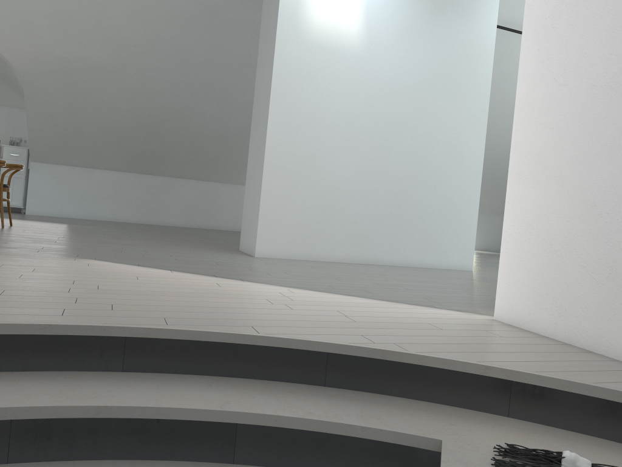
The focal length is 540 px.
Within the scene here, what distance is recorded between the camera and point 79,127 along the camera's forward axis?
8740 millimetres

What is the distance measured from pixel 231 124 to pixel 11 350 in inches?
295

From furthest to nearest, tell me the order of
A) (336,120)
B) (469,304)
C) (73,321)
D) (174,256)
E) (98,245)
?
(336,120), (98,245), (174,256), (469,304), (73,321)

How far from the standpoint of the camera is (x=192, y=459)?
5.75 feet

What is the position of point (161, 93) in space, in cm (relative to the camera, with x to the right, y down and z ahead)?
(-233, -192, 837)

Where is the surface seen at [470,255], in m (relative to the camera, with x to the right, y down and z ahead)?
(1.88, 0.45, 6.35)

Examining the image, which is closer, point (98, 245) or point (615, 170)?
point (615, 170)

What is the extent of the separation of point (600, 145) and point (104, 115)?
7.78 metres

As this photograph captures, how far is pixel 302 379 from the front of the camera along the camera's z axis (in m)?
2.11

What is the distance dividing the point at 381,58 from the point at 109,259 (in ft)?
11.6

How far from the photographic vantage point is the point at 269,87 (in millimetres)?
5466

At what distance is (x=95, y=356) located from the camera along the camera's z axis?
2.02 meters

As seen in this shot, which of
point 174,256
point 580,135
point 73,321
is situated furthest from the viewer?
point 174,256

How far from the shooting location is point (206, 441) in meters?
1.76

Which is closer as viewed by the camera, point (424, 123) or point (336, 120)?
point (336, 120)

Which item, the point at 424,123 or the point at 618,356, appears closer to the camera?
the point at 618,356

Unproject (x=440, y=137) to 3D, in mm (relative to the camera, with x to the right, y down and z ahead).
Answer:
(1479, -907, 6143)

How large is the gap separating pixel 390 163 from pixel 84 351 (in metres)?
4.42

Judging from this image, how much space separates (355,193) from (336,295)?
258cm

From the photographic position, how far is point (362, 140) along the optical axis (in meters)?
5.80

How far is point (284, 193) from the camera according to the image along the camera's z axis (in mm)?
5519

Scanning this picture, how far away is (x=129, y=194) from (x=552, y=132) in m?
8.41

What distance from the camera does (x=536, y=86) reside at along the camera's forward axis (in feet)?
9.47
